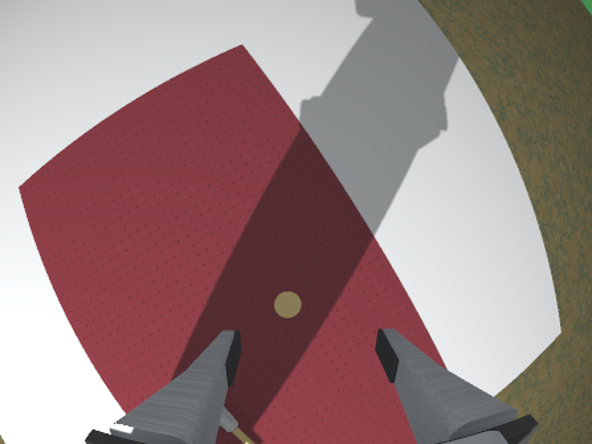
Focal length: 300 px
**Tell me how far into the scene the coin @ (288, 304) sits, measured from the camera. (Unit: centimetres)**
Approximately 27.0 cm.

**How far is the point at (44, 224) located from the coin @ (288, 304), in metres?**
Approximately 0.276 m.

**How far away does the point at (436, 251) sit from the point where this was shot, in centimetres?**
Approximately 29.8 cm.

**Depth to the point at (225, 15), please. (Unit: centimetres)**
Approximately 30.9 cm.

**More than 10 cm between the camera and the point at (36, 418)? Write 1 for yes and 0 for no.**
1

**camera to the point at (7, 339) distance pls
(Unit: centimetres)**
Approximately 22.2 cm.

